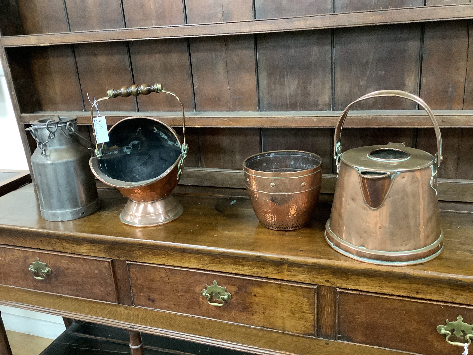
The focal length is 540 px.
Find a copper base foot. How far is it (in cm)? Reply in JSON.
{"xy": [383, 254], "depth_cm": 141.4}
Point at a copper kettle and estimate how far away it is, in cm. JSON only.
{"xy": [386, 198], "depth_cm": 138.8}
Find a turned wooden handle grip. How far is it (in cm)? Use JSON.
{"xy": [134, 90], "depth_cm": 168.0}
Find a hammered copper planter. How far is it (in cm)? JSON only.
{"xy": [283, 187], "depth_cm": 153.4}
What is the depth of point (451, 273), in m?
1.374
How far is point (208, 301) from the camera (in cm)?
161.6
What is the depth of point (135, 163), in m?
1.883
